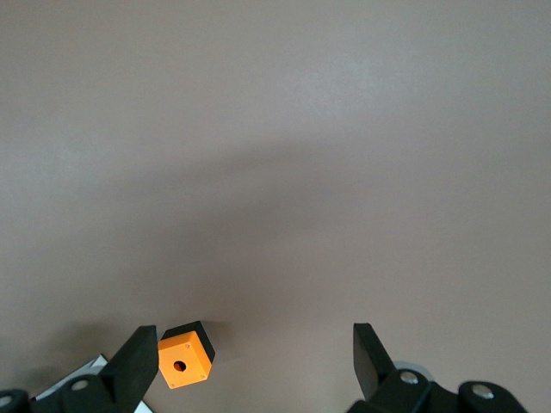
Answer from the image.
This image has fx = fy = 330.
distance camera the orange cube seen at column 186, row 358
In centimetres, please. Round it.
55 centimetres
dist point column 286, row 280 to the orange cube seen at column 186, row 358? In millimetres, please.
210 millimetres
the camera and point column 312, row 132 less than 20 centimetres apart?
no
